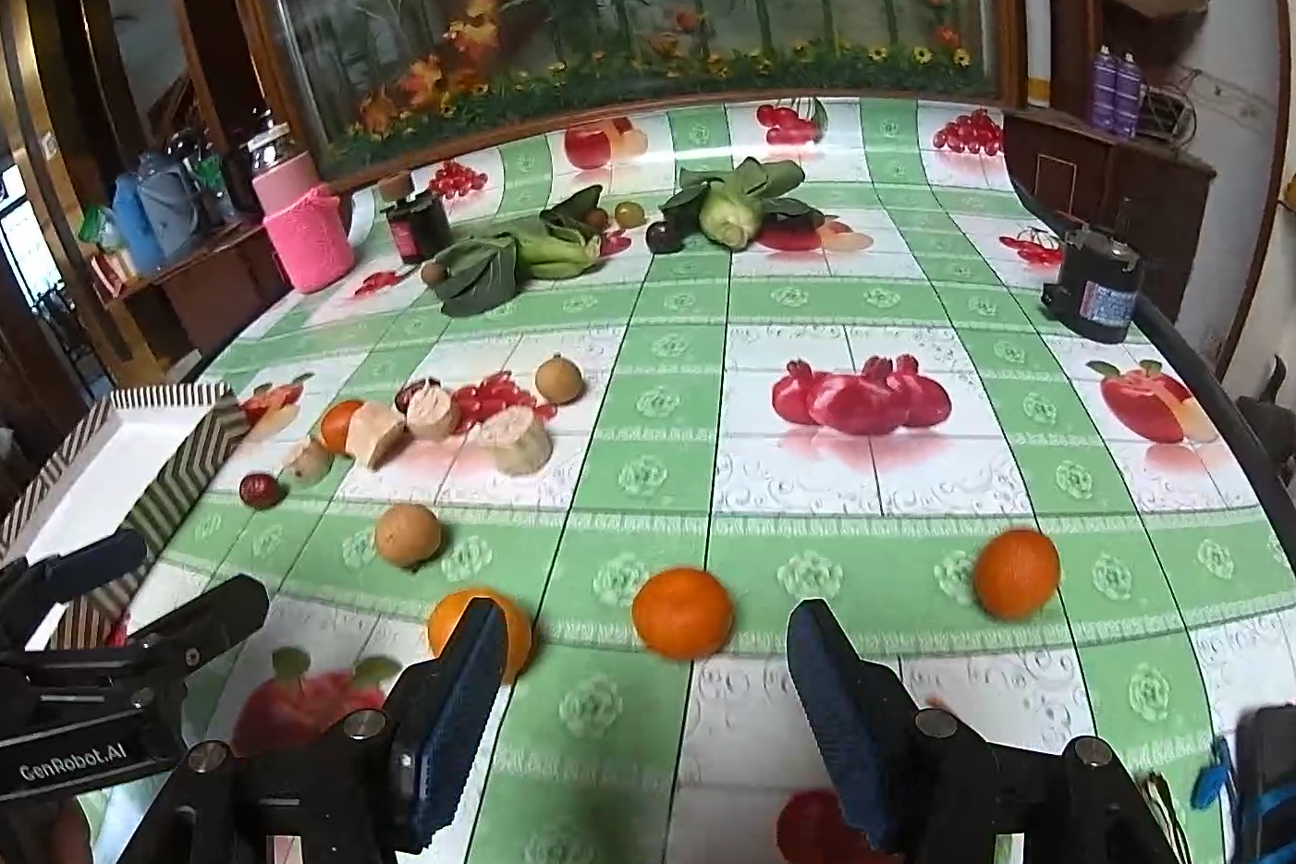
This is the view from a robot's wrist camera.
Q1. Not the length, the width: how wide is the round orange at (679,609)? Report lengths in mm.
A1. 31

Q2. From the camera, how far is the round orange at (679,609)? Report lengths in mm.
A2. 169

